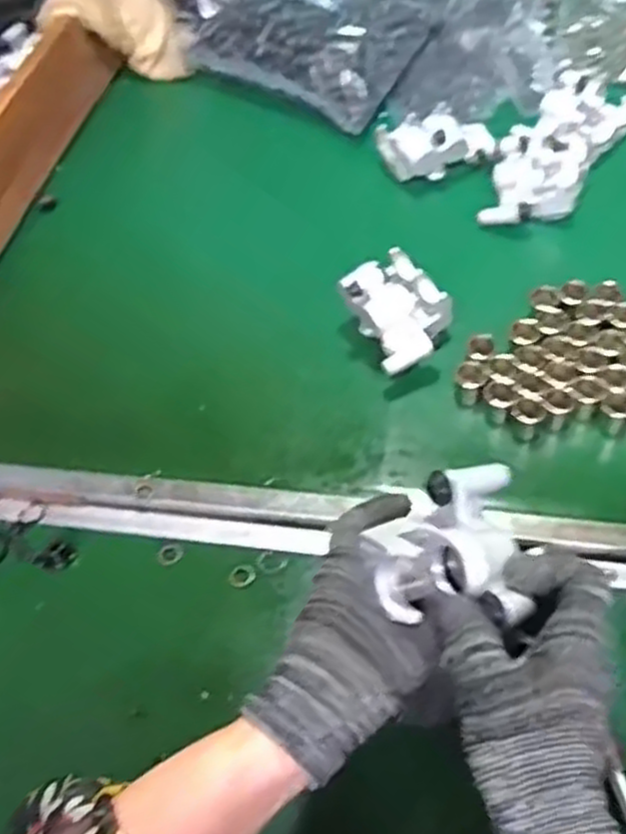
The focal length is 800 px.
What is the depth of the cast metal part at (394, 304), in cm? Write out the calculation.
Edge pixels: (371, 260), (428, 357)
Physical size ≈ 9.1 cm
Apparent size = √((428 - 371)² + (357 - 260)²) = 113 px
Depth = focal length · physical size / apparent size = 800 · 9.1 / 113 = 64.4 cm
